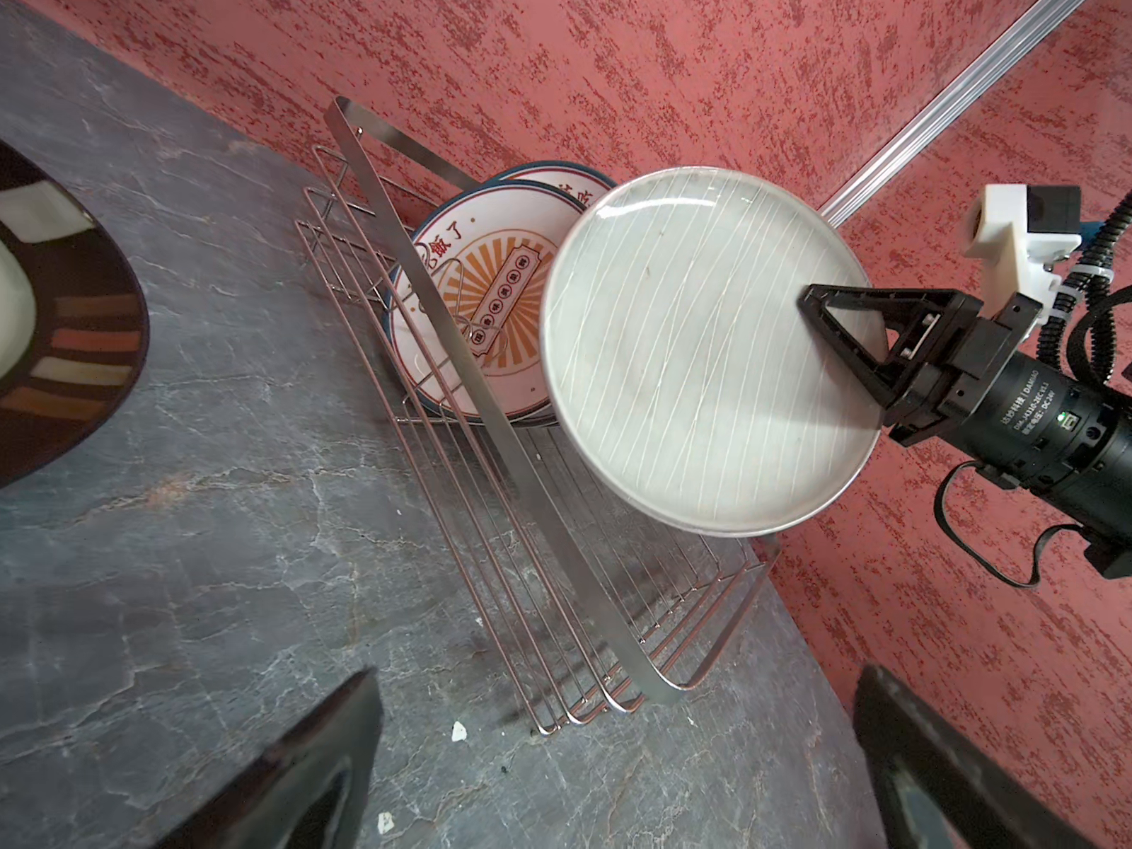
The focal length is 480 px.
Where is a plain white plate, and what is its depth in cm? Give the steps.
Location: (715, 414)
Edges: (689, 167), (727, 535)
Size in pixels = sqrt((727 - 689)^2 + (535 - 167)^2) = 370 px
Real size: about 20.1 cm
Distance = focal length * real size / size in pixels = 480 * 20.1 / 370 = 26.1 cm
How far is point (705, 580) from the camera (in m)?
0.565
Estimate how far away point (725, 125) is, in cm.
63.5
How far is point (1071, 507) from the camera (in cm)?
23.4
